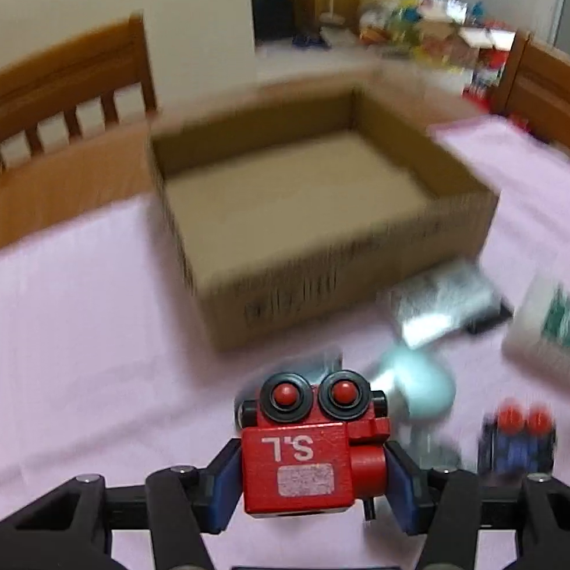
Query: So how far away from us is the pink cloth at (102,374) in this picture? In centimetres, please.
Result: Approximately 31.2 cm.
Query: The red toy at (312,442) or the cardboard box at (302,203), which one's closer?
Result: The red toy.
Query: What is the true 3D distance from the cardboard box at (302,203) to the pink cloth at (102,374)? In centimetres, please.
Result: It's about 24.1 cm.
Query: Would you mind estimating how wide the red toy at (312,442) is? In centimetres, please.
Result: I'd say 4.9 cm.
